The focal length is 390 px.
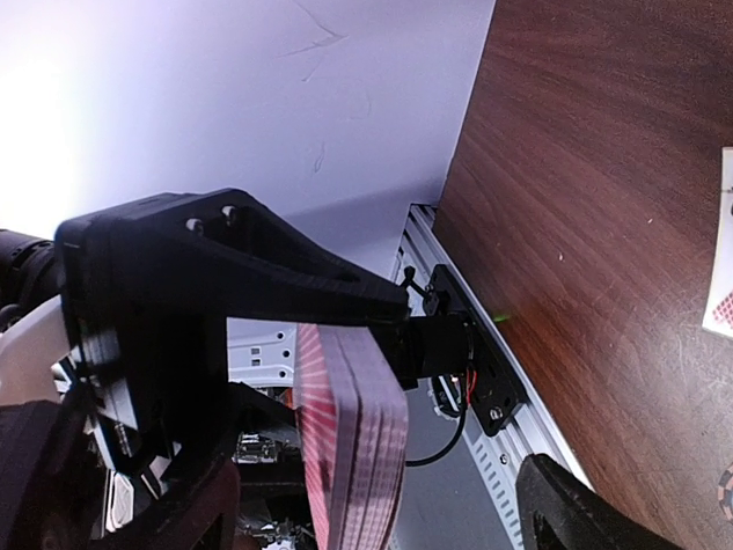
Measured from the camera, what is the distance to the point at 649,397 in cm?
19.3

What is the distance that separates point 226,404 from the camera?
0.154 metres

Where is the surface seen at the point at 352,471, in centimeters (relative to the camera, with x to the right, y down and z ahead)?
(-0.3, 4.2, 7.7)

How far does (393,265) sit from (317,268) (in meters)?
0.492

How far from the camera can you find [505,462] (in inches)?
12.66

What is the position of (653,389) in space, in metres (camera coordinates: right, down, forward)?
(0.177, 0.071, 0.191)

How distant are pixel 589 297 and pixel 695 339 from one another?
0.090 metres

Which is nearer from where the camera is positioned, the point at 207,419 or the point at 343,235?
the point at 207,419

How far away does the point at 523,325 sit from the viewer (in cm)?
32.0

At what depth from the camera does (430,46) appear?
0.399m

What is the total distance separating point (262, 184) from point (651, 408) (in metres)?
0.465

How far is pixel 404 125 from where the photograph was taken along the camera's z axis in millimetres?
462

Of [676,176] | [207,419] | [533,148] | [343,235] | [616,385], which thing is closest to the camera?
[207,419]

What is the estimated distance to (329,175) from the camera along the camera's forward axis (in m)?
0.489

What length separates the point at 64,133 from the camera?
1.191 feet

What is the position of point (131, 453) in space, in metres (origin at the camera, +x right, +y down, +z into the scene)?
(-0.088, 0.066, 0.118)

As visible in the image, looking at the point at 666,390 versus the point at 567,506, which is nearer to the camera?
the point at 567,506

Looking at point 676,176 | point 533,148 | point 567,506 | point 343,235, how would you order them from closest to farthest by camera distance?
point 567,506 → point 676,176 → point 533,148 → point 343,235

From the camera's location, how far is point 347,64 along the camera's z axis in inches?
15.78

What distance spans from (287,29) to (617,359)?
0.432 metres

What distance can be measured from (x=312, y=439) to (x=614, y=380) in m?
0.217

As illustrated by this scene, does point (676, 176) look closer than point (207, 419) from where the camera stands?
No

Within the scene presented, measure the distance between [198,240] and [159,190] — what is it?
429 millimetres
